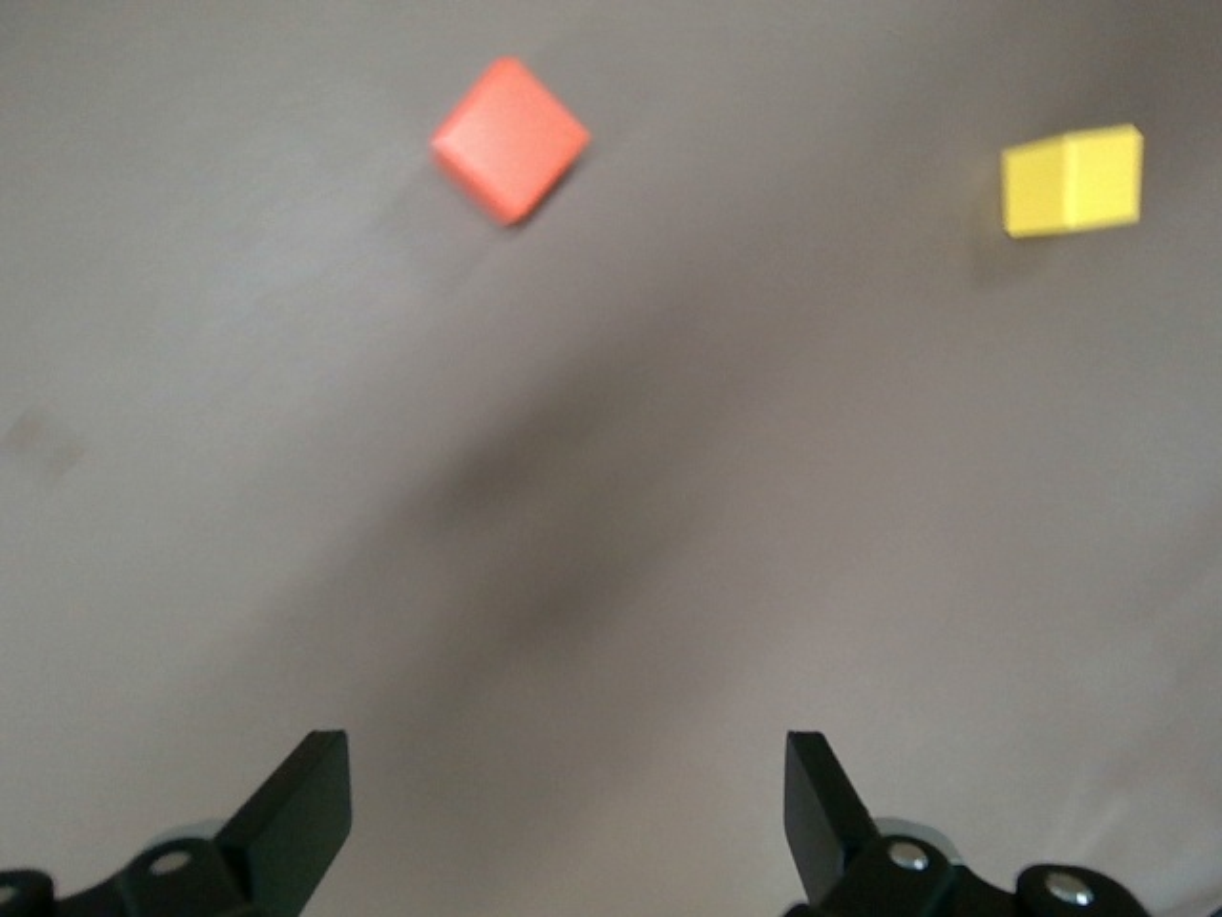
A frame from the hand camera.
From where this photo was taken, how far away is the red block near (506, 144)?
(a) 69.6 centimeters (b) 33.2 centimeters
(b) 33.2 centimeters
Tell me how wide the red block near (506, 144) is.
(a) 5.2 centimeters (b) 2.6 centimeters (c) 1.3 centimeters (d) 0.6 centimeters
(a) 5.2 centimeters
